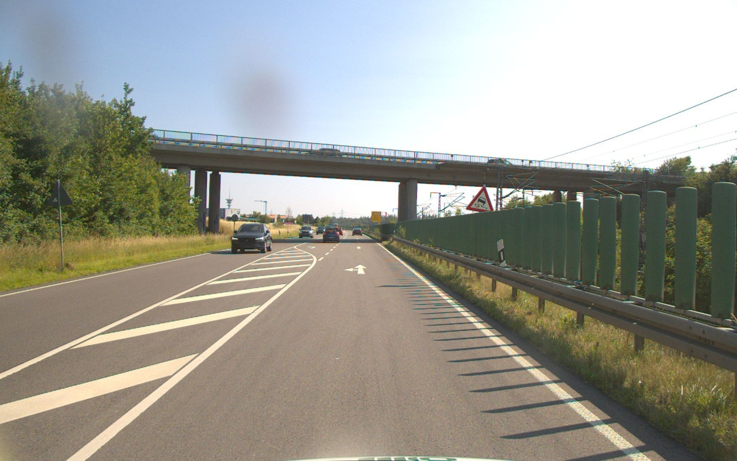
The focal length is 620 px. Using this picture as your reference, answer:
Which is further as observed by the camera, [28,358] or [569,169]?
[569,169]

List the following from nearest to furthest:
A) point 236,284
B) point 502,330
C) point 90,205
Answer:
1. point 502,330
2. point 236,284
3. point 90,205

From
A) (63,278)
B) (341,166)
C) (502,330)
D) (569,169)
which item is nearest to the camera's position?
(502,330)

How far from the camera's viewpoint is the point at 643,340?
24.1ft

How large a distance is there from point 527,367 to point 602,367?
0.79m

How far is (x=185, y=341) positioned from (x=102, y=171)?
1083 inches

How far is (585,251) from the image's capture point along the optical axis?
29.9ft

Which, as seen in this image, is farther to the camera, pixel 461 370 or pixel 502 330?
pixel 502 330

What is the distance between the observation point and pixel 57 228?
2653 centimetres

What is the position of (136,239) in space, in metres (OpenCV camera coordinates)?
(-13.99, 0.69, 36.39)

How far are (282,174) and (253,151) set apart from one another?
15.3 meters

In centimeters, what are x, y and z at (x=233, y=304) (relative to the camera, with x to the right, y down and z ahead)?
(-274, 144, 1210)

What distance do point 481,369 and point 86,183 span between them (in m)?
25.7

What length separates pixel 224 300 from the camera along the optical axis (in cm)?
1258

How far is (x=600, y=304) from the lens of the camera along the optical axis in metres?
7.90

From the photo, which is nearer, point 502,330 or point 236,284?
point 502,330

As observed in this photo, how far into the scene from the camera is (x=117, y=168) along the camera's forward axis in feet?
109

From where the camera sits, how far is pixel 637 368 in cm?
637

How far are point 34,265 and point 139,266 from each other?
11.0 feet

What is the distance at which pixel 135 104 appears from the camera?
136 feet

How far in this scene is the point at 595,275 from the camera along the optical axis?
29.5 feet

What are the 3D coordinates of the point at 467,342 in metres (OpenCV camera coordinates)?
(1.26, 1.49, 8.37)

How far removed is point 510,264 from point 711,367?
25.3 ft
